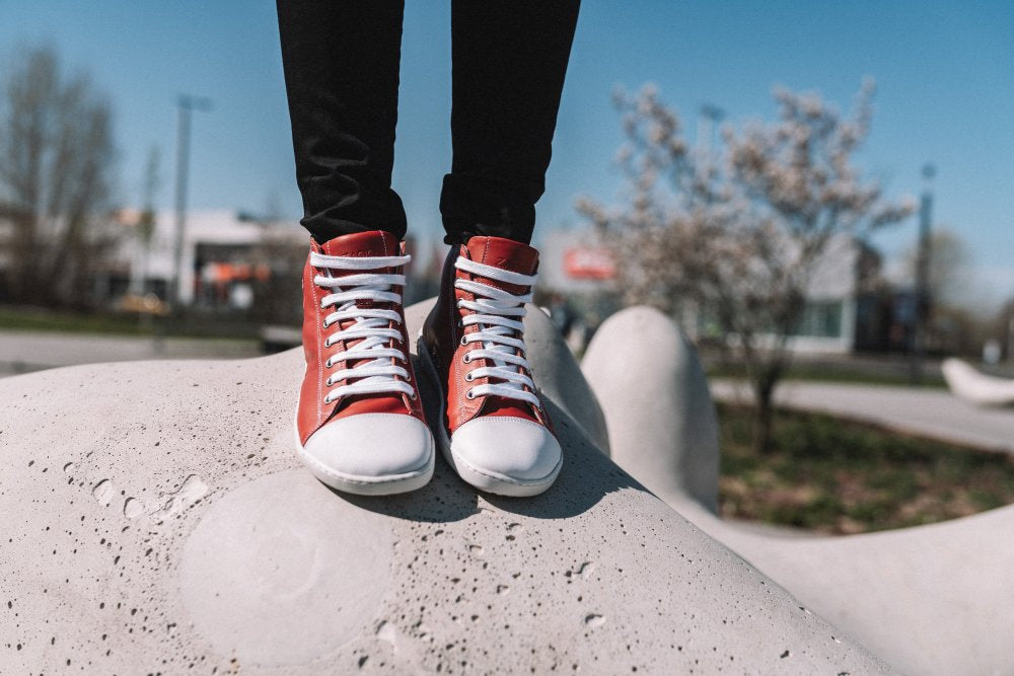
Judging by the image, how wide do you think the red leather upper seen at column 320, row 352 is? Answer: 7.9cm
The white rubber toe cap seen at column 371, row 453 — how long is it? Answer: 9.1cm
